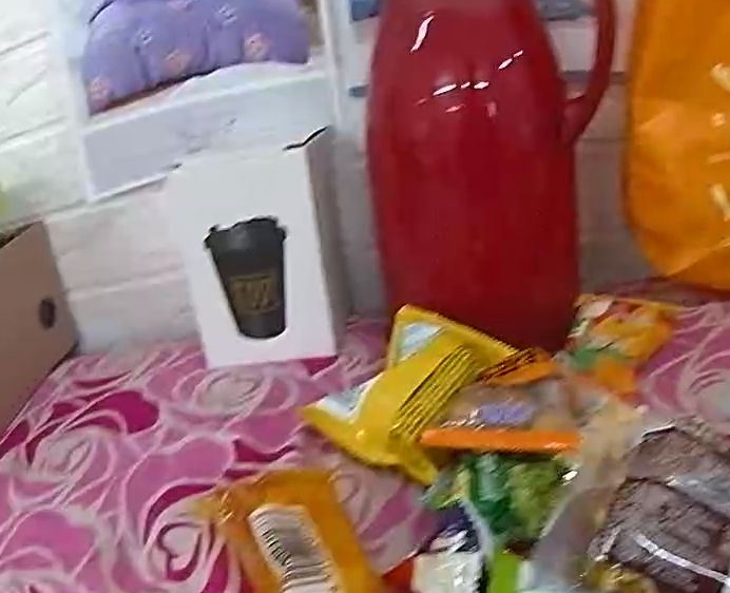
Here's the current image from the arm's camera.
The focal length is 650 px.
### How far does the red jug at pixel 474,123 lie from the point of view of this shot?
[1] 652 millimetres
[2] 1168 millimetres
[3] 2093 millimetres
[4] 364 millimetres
[4]

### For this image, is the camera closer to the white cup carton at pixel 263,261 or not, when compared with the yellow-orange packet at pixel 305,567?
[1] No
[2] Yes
[1]

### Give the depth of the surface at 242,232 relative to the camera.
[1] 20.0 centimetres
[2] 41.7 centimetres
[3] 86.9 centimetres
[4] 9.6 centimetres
[2]

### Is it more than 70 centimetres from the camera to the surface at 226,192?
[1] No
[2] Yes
[1]

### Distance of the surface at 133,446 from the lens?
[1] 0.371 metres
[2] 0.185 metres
[1]

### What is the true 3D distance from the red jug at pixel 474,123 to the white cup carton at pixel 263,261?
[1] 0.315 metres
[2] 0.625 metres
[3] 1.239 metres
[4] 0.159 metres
[4]

